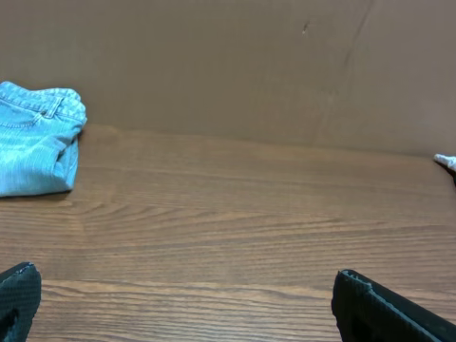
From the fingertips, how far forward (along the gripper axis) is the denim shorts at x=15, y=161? Approximately 10.1 inches
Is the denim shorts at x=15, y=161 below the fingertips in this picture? No
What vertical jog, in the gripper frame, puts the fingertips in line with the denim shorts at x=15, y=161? 3.0 inches down
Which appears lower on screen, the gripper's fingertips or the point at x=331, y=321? The point at x=331, y=321
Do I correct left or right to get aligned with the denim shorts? Left
